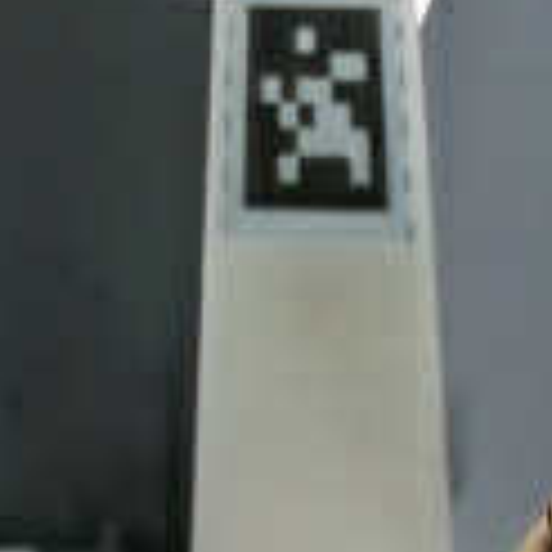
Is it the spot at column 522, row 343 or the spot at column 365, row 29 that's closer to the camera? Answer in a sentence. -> Depth-wise, of the spot at column 522, row 343 and the spot at column 365, row 29, the nearer is the spot at column 365, row 29.
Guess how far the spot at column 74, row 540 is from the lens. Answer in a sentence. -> The camera sees the spot at column 74, row 540 at a depth of 403 millimetres.
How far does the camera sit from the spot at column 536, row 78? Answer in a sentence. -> Relative to the camera, the spot at column 536, row 78 sits at a depth of 236 millimetres.
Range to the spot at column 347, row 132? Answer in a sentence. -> The spot at column 347, row 132 has a depth from the camera of 96 millimetres.
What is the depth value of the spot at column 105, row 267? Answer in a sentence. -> In camera coordinates, the spot at column 105, row 267 has a depth of 280 millimetres.
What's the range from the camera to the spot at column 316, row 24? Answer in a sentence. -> Measured from the camera, the spot at column 316, row 24 is 101 millimetres away.
